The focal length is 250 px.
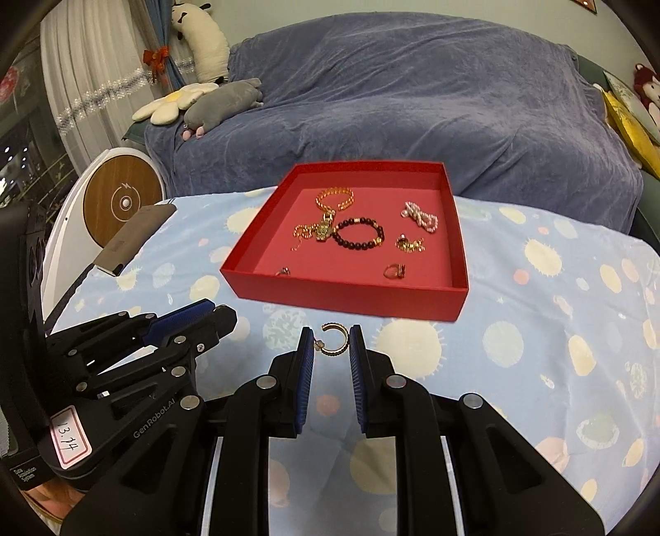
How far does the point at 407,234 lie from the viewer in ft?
1.01

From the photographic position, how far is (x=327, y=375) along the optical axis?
20.7cm

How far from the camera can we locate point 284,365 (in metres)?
0.09

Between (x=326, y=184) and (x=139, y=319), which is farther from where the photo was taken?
(x=326, y=184)

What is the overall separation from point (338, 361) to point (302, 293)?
72 mm

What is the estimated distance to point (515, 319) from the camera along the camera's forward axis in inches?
8.00

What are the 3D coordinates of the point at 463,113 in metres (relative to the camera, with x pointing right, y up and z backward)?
(0.436, 0.508, -0.639)

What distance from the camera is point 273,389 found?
2.92 inches

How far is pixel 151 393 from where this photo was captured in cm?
6.8

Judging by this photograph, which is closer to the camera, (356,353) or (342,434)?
(356,353)

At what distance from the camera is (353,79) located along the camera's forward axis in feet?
2.91

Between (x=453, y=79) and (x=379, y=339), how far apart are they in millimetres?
1105

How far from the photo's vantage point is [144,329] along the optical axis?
123 millimetres

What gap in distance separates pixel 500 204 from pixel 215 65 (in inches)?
71.83

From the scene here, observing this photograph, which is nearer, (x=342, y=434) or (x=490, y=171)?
(x=342, y=434)

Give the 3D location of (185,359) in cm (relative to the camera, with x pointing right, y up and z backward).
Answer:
(-6.8, -4.3, -10.0)

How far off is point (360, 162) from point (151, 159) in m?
1.12

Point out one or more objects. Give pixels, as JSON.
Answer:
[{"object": "red bow", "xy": [156, 56]}]
